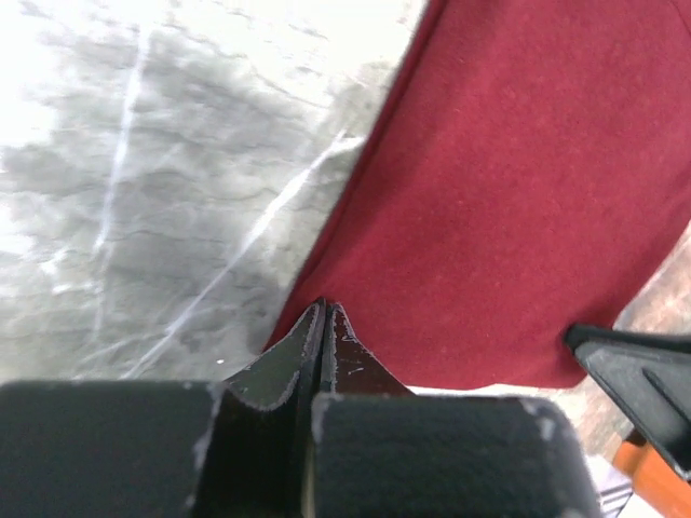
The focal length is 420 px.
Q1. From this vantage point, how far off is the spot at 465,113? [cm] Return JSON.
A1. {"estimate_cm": 14.6}

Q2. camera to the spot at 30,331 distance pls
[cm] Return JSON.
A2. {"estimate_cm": 10.8}

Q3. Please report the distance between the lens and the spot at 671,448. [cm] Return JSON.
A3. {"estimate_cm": 22.5}

